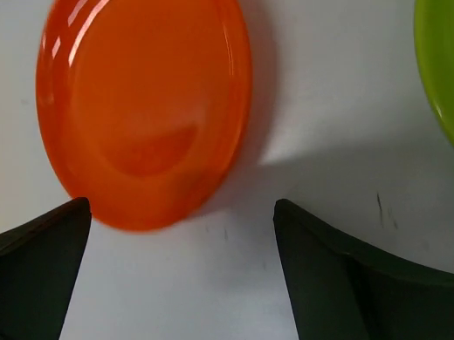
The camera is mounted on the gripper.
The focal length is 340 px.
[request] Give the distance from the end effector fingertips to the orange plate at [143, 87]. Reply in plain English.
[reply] 0.07 m, roughly.
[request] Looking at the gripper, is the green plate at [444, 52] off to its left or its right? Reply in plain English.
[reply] My answer: right.
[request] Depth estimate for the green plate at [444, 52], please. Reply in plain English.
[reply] It's roughly 0.10 m from the lens.
